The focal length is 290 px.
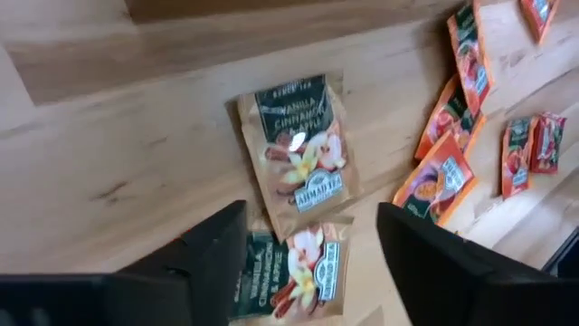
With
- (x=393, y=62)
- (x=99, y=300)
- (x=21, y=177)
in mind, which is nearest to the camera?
(x=99, y=300)

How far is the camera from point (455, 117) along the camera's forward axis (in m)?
0.221

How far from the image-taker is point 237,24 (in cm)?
13.4

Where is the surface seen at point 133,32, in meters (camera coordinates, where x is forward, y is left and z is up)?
(0.113, 0.062, 0.052)

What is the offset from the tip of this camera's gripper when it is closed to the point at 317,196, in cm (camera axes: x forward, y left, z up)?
(5.8, -0.4, 0.1)

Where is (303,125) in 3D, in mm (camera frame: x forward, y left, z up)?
(155, -6, 21)

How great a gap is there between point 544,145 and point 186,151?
36.7 centimetres

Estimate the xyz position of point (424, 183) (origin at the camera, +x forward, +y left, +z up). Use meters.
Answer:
(0.207, -0.094, -0.012)

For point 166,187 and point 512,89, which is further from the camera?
point 512,89

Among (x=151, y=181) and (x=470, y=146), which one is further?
(x=470, y=146)

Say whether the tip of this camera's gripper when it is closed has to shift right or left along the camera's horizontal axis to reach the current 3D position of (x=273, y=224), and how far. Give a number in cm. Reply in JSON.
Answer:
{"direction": "left", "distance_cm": 1.9}

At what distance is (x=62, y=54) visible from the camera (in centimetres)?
10.3

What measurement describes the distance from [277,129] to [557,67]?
0.355 meters

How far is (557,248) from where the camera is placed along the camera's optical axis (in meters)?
0.388

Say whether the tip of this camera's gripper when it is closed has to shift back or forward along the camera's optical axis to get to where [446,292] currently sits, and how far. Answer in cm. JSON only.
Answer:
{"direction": "back", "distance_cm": 4.1}

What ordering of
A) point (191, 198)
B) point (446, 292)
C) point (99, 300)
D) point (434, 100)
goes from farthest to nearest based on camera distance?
point (434, 100), point (191, 198), point (446, 292), point (99, 300)

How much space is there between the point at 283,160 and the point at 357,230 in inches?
2.92

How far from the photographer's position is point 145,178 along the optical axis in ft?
0.401

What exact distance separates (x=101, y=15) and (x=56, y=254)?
0.091 meters

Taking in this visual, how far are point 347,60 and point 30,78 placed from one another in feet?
0.473

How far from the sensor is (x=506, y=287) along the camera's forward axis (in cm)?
5.3

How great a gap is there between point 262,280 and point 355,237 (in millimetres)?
70

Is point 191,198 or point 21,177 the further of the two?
point 191,198

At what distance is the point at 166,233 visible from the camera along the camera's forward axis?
0.129 meters

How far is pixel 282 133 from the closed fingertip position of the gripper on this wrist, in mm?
56

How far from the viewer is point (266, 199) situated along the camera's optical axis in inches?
5.93

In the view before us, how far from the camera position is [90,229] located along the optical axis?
0.114m
